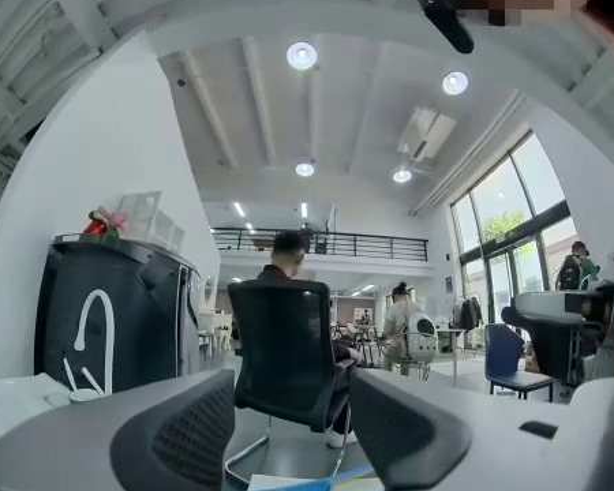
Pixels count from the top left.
Give me the depth of point [404, 127]. -> 5.25 m
Distance between point [187, 117] and point [404, 127] please -> 5.97 m
What depth does the camera see point [419, 109] at? -> 4.18 m
Which one is farther, camera-wise: point [295, 272] or point [457, 274]? -> Point [457, 274]
How far apart are point [425, 362] and point [295, 272] in real space, point to point? -> 1.49 m
